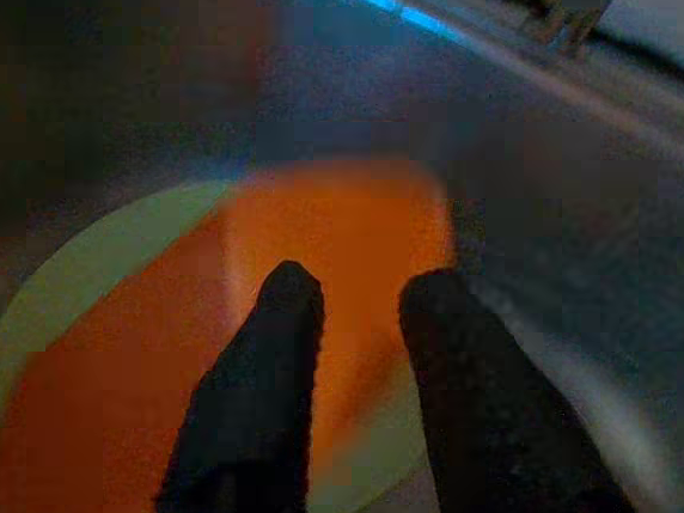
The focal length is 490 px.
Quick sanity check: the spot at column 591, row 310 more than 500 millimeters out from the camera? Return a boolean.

false

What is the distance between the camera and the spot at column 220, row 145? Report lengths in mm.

301

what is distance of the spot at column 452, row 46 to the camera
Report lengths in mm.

250

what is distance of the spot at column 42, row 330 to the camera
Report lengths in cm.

22.3

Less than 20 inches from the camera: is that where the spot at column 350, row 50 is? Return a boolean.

true

